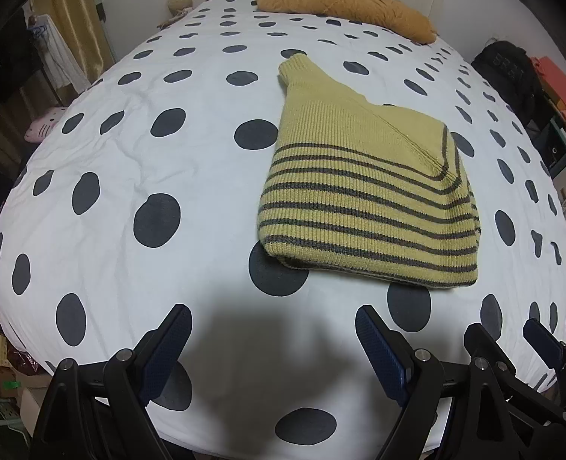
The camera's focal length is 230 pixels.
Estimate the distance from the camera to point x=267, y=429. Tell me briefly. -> Estimated at 154 millimetres.
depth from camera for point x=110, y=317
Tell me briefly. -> Around 179 millimetres.
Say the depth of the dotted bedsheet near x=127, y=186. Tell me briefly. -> Around 244 millimetres.
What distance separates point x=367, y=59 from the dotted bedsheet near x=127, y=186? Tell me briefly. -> About 586 millimetres, straight-line.
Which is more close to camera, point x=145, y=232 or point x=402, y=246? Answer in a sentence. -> Point x=402, y=246 is the nearer one.
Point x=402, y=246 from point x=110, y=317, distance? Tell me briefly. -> Best guess: 291 millimetres.
